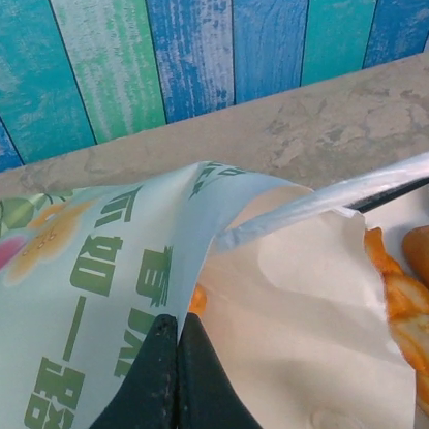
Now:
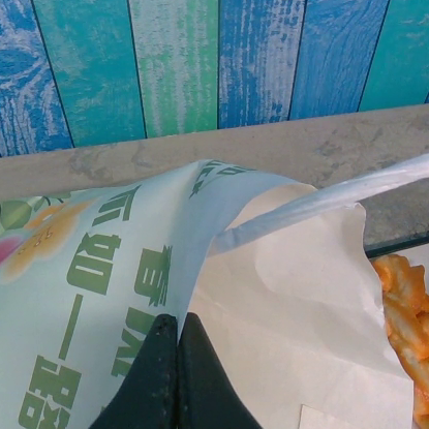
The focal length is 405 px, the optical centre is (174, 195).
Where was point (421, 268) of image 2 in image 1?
[378, 230]
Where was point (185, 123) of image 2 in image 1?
[133, 123]
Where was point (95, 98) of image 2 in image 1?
[36, 112]
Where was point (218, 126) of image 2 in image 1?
[167, 121]
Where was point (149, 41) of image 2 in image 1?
[81, 46]
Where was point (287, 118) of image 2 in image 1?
[234, 102]
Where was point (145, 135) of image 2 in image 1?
[94, 142]
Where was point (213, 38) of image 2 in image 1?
[146, 34]
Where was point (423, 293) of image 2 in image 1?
[383, 253]
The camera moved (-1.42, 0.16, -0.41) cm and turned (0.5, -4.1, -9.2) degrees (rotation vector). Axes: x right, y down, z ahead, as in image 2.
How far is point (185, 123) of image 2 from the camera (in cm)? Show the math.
Match in image 1: (133, 123)
Lens distortion: small
With the camera's turn undone = (133, 123) rotated by (-0.5, 4.1, 9.2) degrees = (174, 124)
Shift in x = 174 - 185 = -11 px
Pixels from centre = 174 - 174 = 0 px
Depth = (focal length * move right - pixels from centre * move ahead) / shift = (405 * (-1.42) - 0 * (-0.41)) / (-11) = (-575.1 - 0) / (-11) = -575.1 / (-11) = 52.3 cm
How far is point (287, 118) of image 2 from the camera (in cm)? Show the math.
Match in image 1: (234, 102)
Lens distortion: small
With the camera's turn undone = (234, 102) rotated by (-0.5, 4.1, 9.2) degrees = (278, 118)
Shift in x = 278 - 287 = -9 px, too small to triangulate
Estimated depth ≈ 53.4 cm
